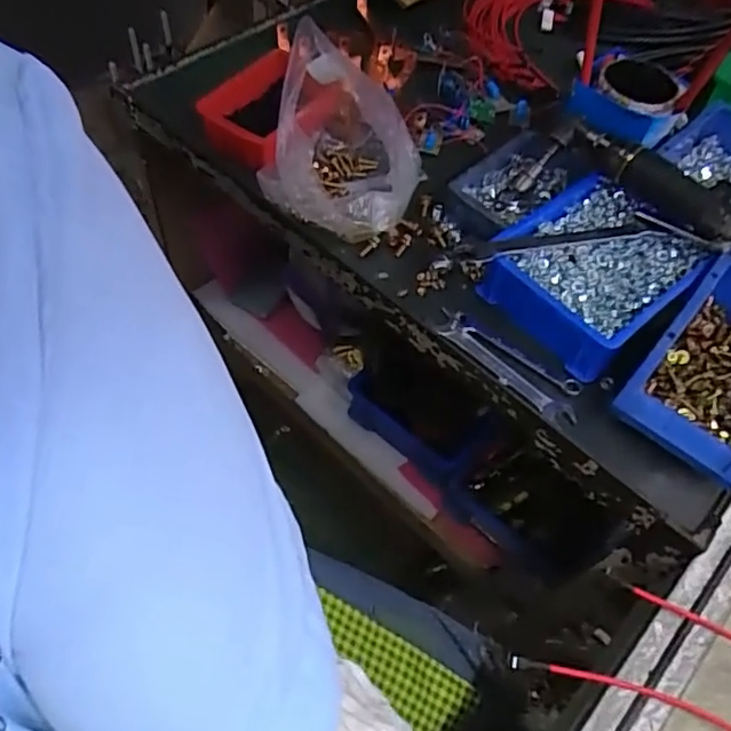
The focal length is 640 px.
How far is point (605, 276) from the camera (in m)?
0.575
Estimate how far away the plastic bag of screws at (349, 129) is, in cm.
63.3
